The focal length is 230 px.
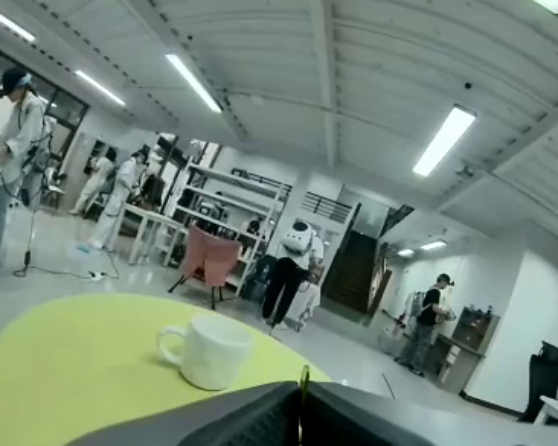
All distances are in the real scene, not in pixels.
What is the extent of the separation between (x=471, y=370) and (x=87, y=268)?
18.302 feet

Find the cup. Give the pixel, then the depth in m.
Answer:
(211, 352), 0.287 m

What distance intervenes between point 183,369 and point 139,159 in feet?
12.95

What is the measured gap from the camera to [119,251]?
11.590 ft

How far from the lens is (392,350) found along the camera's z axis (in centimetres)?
353.2

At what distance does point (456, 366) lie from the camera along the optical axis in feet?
8.23

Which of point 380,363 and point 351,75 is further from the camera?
point 380,363

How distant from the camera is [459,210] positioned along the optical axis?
3769 millimetres

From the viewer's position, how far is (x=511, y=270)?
267.7cm

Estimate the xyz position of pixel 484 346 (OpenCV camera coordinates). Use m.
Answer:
(3.185, 1.770, 2.431)

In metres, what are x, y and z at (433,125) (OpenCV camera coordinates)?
(1.834, -1.272, 2.459)

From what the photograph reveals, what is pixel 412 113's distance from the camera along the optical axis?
8.142ft

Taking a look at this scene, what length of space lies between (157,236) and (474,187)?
5.66 metres

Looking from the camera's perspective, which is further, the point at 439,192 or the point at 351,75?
the point at 439,192

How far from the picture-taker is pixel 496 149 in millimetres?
2123

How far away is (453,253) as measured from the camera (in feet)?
14.86

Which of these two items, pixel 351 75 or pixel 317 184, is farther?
pixel 317 184

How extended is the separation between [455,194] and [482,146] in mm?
1210
